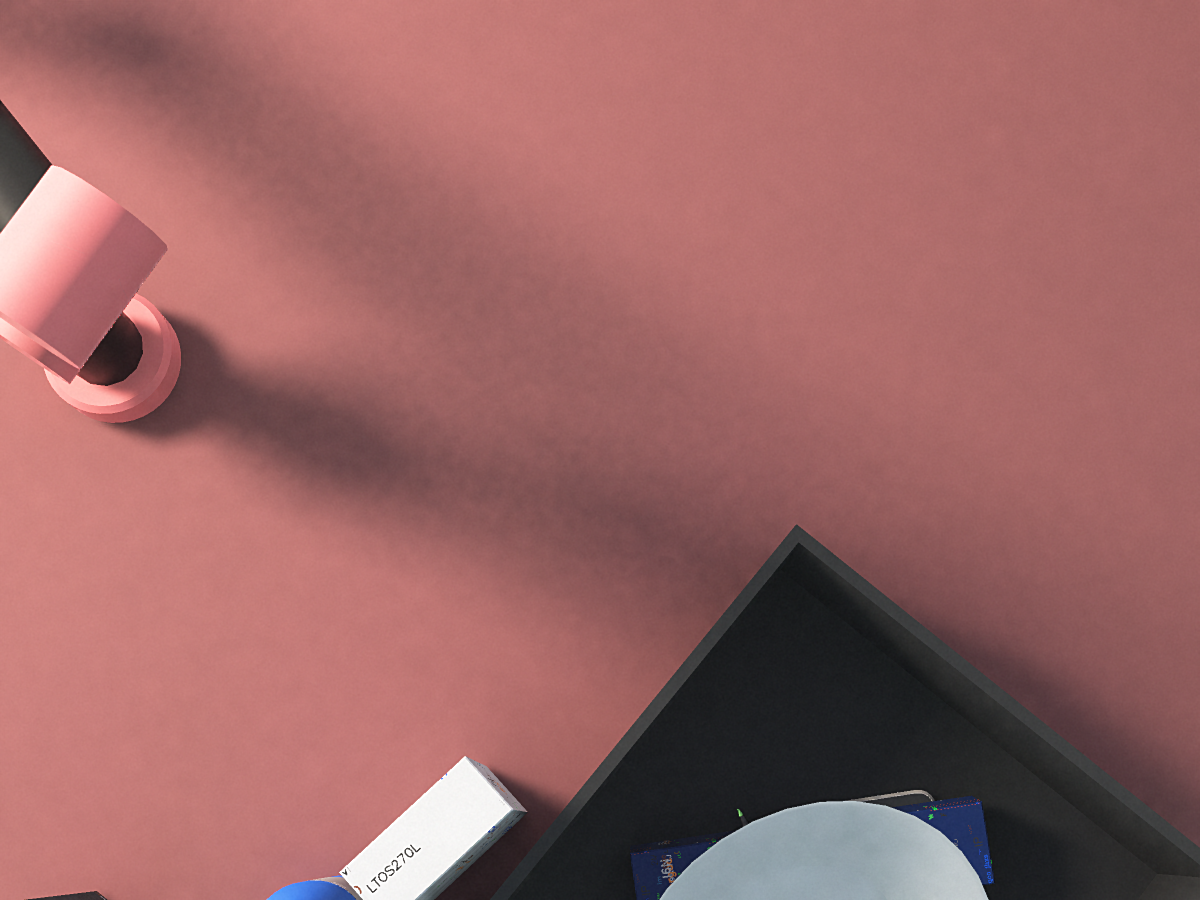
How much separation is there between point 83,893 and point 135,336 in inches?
12.95

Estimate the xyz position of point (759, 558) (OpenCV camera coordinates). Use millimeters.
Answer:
(98, 67, 1196)

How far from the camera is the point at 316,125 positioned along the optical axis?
1252 millimetres

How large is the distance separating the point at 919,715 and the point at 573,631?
0.215 m

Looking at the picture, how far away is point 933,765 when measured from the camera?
46.01 inches

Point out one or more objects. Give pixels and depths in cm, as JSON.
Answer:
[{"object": "box", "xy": [436, 837], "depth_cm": 99.7}]

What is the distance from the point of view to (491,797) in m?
1.001

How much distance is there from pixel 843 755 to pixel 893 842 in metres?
0.132

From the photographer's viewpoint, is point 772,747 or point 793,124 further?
point 793,124

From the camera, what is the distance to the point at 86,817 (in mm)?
1170

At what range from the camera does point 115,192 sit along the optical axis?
1244mm

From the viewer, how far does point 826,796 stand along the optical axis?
116.6 cm

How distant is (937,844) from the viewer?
1042 millimetres

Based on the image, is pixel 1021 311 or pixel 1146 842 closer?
pixel 1146 842

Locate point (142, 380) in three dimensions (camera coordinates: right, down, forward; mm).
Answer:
(-278, -42, 1185)

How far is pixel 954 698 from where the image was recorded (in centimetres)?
114.2

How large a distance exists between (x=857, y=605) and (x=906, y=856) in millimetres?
146

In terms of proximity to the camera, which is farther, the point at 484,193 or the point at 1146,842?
the point at 484,193
